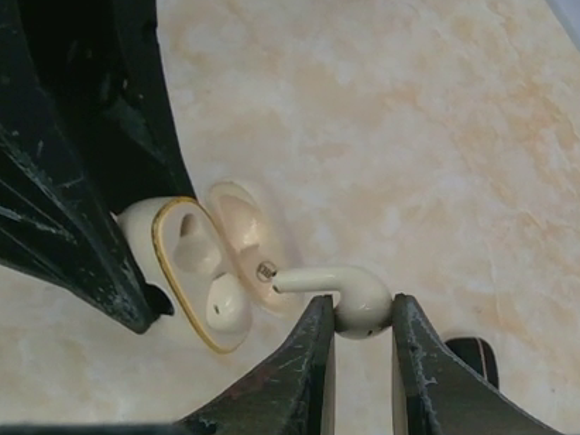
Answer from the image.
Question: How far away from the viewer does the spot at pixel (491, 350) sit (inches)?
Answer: 16.9

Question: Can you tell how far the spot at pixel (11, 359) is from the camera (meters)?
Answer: 0.383

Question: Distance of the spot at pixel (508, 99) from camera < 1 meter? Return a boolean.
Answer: True

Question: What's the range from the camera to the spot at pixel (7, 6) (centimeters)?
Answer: 14.5

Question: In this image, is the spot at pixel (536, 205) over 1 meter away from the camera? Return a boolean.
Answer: False

